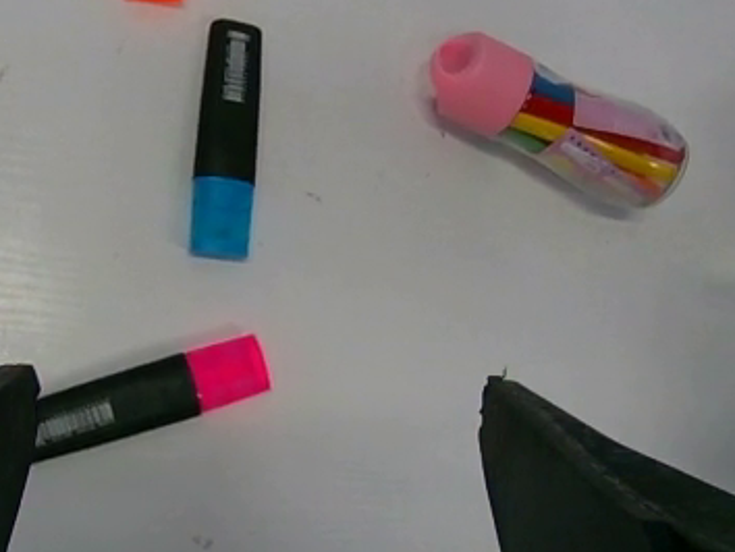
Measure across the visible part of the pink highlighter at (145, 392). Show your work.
Physical size ≈ 2.7 cm
Endpoints: (137, 366), (157, 429)
Apparent size = √((157 − 137)² + (429 − 366)²) = 66 px
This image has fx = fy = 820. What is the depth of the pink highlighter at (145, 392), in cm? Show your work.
Depth = focal length × physical size ÷ apparent size = 820 × 2.7 ÷ 66 = 33.5 cm
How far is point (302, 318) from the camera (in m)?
0.367
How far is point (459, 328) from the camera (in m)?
0.394
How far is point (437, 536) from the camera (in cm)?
38.2
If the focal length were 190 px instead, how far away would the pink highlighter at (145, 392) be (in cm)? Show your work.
Depth = focal length × physical size ÷ apparent size = 190 × 2.7 ÷ 66 = 7.8 cm
